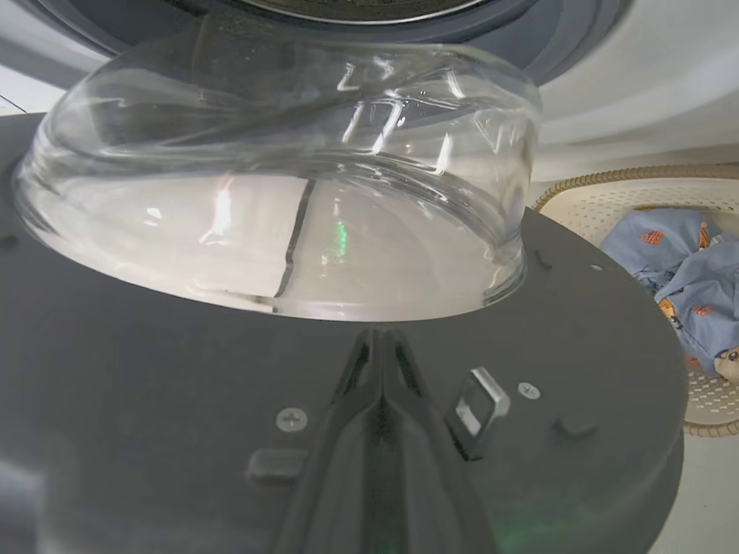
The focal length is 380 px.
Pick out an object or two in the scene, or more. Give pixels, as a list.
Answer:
- metal latch (482, 399)

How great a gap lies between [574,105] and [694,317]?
25.6 centimetres

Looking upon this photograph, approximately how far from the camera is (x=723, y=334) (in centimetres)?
35.1

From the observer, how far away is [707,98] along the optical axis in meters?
0.23

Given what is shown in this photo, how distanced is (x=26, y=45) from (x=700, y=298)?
0.57 meters

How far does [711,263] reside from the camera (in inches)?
15.35

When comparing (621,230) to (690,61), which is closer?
(690,61)

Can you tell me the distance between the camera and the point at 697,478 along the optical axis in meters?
0.44

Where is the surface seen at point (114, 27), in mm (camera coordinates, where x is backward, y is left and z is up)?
(-207, 144, 141)

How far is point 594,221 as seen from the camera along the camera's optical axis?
0.48m

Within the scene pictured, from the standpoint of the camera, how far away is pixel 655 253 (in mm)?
446

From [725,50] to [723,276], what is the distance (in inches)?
10.95

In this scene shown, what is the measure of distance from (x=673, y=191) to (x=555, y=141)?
0.15m

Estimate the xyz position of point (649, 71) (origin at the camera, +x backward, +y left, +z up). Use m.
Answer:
(-0.212, -0.161, 0.119)

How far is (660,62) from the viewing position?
7.90 inches

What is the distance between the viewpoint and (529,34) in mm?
289

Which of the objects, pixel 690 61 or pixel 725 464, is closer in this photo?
pixel 690 61

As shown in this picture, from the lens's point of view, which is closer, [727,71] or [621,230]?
[727,71]
